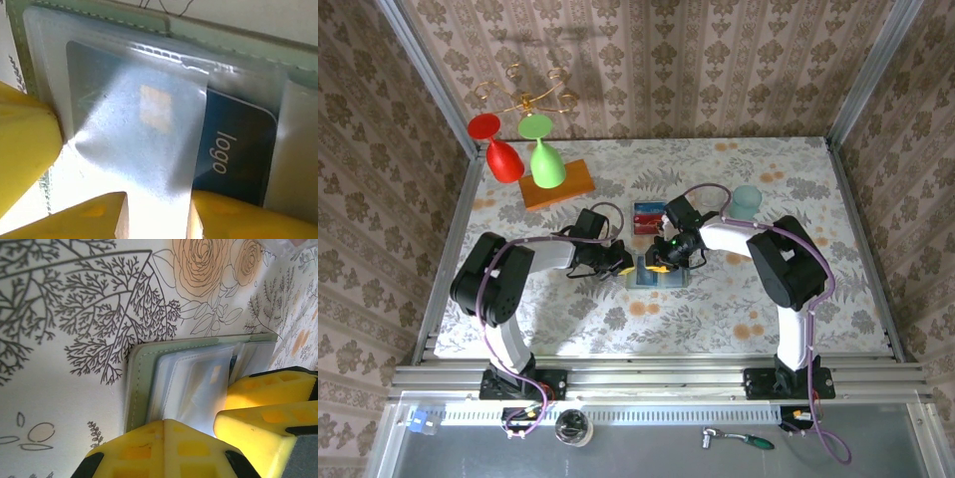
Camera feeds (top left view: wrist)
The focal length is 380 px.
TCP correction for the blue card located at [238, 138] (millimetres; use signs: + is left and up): [-16, 26]
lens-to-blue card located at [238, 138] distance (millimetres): 77
